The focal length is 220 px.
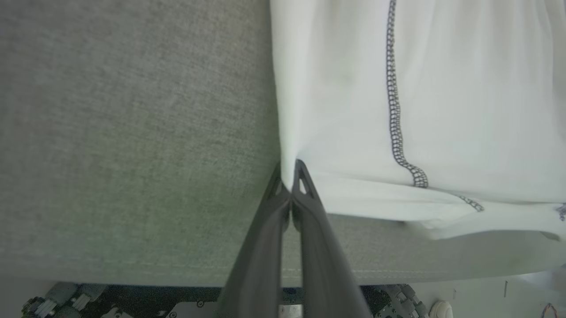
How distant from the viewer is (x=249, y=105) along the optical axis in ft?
0.376

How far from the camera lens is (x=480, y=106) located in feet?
0.543

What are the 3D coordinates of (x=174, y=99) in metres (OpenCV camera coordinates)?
(-0.050, -0.024, 0.101)

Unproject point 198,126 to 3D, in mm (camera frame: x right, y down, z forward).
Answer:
(-41, -13, 108)

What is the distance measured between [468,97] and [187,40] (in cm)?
20.1

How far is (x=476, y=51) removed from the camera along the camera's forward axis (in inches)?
6.15

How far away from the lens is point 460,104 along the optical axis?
0.540 feet

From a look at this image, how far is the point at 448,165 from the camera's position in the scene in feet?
0.538

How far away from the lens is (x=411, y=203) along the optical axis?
0.515 feet

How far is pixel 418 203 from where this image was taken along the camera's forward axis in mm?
158

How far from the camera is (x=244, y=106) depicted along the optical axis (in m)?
0.114

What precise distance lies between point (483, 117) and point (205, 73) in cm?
20.5

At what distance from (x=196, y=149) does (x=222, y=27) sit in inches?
2.38

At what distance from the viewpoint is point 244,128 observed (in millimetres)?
115

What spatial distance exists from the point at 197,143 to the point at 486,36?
21.1 cm

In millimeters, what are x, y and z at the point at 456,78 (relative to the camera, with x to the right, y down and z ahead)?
(131, -55, 160)

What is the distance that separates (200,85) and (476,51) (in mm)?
196
